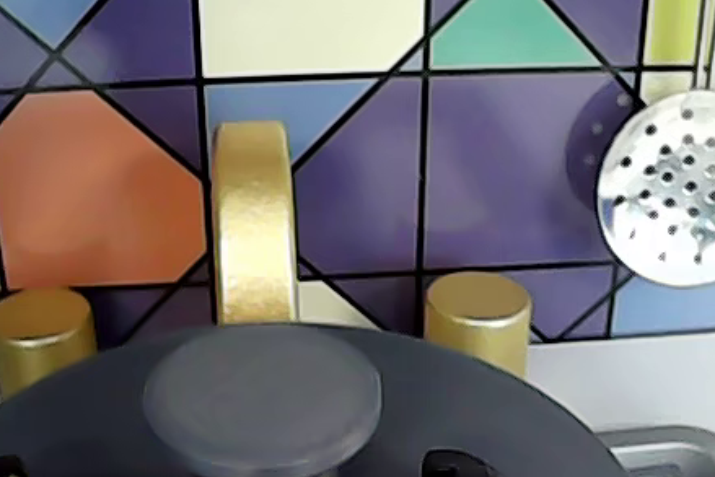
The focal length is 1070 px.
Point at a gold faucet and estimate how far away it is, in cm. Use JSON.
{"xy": [253, 218], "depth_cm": 21.7}
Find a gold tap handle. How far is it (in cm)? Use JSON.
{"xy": [41, 344], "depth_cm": 26.8}
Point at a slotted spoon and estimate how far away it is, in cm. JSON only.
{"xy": [691, 188], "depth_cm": 28.2}
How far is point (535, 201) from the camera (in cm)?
29.9
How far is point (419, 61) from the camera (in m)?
0.277
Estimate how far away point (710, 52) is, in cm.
27.6
